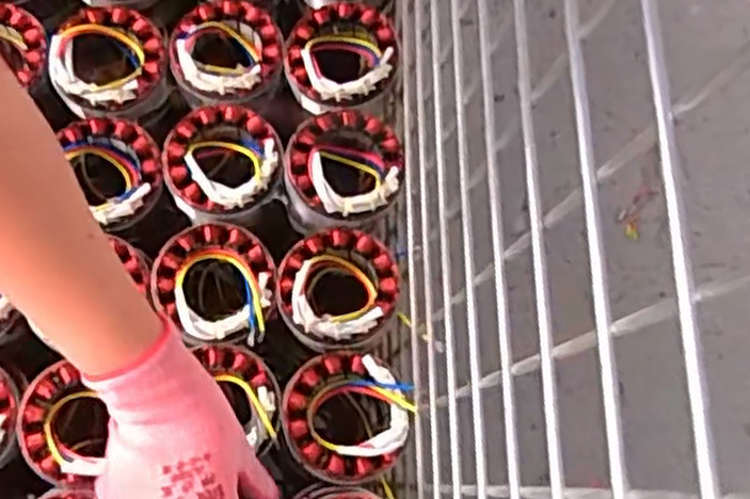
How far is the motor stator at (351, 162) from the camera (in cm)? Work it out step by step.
Endpoints: (284, 168), (404, 168)
True span ≈ 9.1 cm
Span in the image = 404 - 284 = 120 px
Focal length ≈ 820 px
Distance from the camera = focal length * true span / span in the image = 820 * 9.1 / 120 = 62.2 cm
